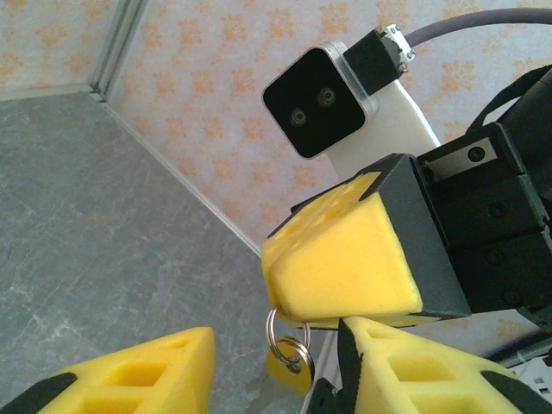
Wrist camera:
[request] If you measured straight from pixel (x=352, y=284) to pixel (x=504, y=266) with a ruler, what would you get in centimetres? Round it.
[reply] 7 centimetres
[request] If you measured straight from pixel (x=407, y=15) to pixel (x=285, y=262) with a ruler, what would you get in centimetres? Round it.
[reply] 57 centimetres
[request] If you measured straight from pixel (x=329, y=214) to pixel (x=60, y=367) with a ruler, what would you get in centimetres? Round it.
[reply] 41 centimetres
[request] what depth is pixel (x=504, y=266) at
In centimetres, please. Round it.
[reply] 12 centimetres
